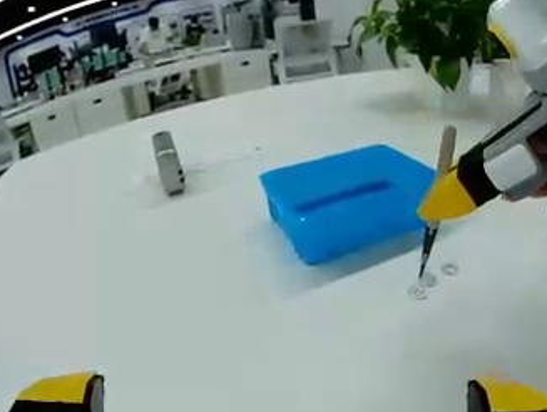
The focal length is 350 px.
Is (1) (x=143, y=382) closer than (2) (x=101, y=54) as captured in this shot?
Yes

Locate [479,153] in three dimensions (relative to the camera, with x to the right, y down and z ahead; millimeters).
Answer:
(130, -34, 195)

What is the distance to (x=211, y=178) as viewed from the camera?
533mm

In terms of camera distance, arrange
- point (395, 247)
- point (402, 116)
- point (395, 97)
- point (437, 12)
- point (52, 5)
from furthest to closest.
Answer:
point (52, 5) > point (395, 97) > point (402, 116) > point (437, 12) > point (395, 247)

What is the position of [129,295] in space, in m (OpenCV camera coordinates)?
(-0.142, 0.087, 0.319)

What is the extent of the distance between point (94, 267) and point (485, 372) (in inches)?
15.65

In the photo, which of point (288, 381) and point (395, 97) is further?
point (395, 97)

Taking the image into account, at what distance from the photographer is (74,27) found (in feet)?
14.484

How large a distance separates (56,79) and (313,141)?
5.456 m

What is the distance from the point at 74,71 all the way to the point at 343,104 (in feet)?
17.449

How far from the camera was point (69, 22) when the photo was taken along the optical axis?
171.81 inches

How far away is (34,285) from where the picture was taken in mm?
346

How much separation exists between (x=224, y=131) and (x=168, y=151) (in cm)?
29.0

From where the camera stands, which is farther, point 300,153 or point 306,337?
point 300,153

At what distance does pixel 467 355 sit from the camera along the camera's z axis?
207 millimetres

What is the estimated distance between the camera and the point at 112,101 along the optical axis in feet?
7.792

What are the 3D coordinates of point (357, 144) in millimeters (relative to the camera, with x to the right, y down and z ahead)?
(140, -103, 576)

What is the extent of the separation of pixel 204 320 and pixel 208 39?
17.706ft

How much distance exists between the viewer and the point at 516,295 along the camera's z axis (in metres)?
0.242

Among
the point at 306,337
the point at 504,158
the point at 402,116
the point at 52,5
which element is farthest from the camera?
the point at 52,5

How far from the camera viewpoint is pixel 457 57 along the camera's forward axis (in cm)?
59.9

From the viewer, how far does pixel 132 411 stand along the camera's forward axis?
0.206 meters

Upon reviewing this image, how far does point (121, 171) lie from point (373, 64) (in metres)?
2.575
